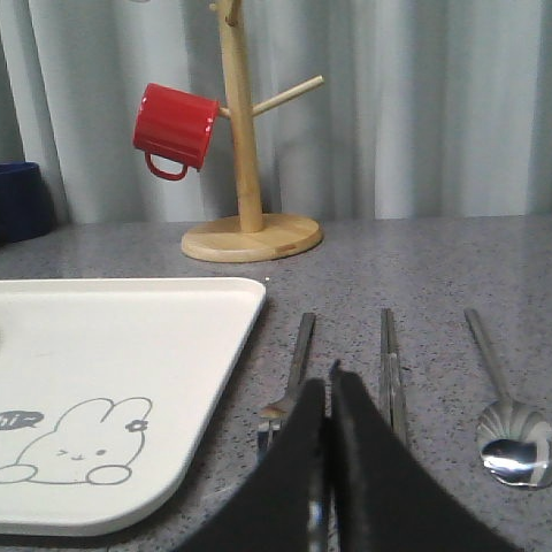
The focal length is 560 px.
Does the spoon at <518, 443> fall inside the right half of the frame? yes
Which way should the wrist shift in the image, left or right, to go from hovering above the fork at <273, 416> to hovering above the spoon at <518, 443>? right
